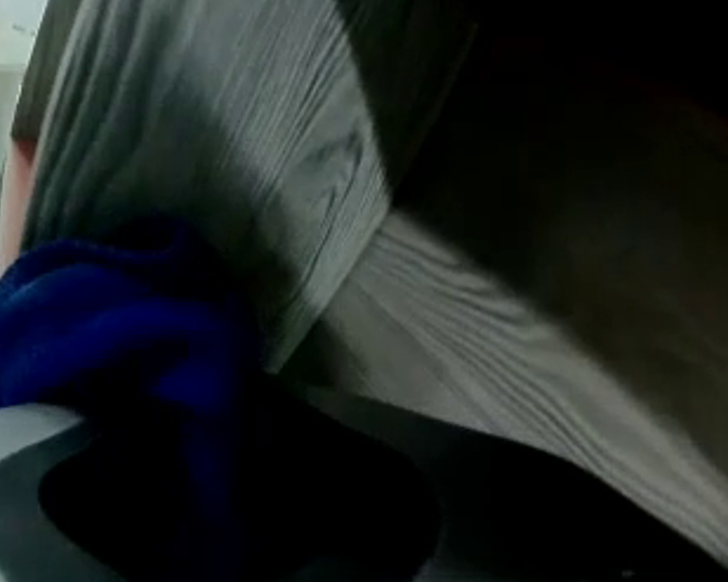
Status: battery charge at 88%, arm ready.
Input: Hey, which is nearer the camera, point (x=78, y=163) or point (x=1, y=243)? Format: JSON
Output: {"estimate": "point (x=78, y=163)"}
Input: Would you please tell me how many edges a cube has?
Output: A cube has twelve edges.
Input: Which of these is closer to the viewer: the wood-grain shelf board @ (x=250, y=88) or point (x=100, y=90)? Format: JSON
Output: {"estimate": "point (x=100, y=90)"}
Input: Give me the range from the camera to point (x=34, y=250). (Unit: inches) Format: JSON
Output: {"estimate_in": 2.7}
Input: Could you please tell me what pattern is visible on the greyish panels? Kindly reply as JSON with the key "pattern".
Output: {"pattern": "wood grain"}
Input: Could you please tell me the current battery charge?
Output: 88%
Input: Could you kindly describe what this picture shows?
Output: A dim close-up shows bunched blue fabric beside greyish panels with a wood-like finish, with dark shapes in the foreground and deep shadow at the upper right.
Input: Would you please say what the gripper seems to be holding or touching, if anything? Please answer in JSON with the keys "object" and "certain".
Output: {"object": "what looks like bunched-up blue fabric", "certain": false}
